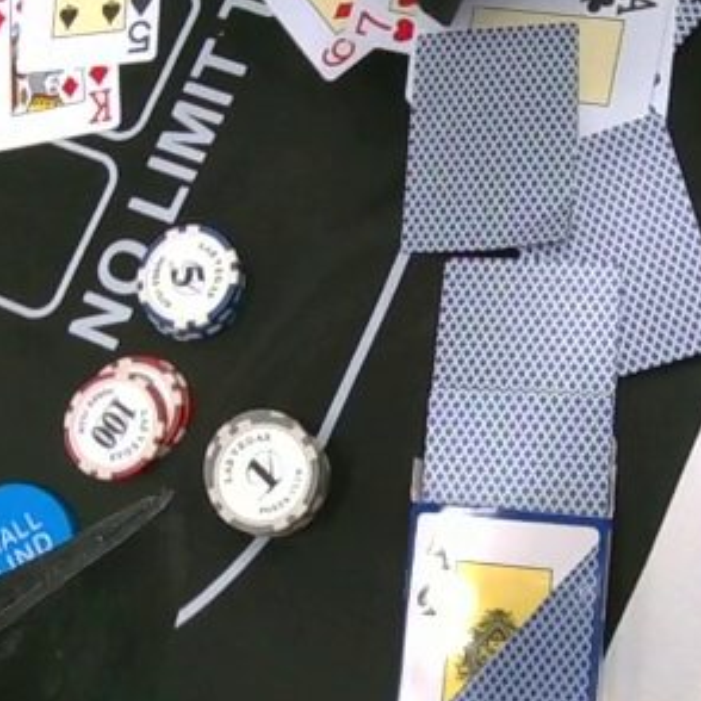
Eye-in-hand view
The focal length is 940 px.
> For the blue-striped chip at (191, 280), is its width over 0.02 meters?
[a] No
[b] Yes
b
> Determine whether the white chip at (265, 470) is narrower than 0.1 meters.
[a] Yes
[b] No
a
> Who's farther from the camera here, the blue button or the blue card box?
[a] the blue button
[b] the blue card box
a
